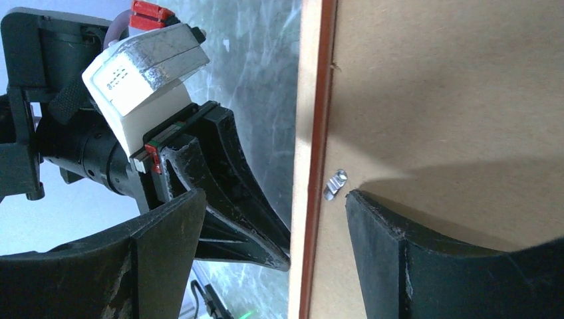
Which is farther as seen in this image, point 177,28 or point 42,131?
point 42,131

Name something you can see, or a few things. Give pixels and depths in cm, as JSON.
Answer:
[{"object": "backing board", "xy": [451, 86], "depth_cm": 10.1}]

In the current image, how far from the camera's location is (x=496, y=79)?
0.297 ft

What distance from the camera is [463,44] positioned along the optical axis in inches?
3.73

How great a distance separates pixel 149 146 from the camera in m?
0.159

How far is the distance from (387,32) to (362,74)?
0.021m

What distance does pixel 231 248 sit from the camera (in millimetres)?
216

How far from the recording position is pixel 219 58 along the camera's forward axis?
0.867ft

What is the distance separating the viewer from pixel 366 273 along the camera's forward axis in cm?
11.1

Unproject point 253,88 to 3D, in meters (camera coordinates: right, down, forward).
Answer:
(-0.027, -0.056, 0.229)

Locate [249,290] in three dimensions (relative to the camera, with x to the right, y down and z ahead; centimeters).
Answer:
(-4.8, 17.1, 37.0)

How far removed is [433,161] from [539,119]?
36mm

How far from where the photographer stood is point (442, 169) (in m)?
0.113

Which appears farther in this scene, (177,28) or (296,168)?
(296,168)

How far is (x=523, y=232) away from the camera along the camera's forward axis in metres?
0.095

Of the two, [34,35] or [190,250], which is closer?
[190,250]

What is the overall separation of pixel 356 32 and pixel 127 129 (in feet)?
0.404

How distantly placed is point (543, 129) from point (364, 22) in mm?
75
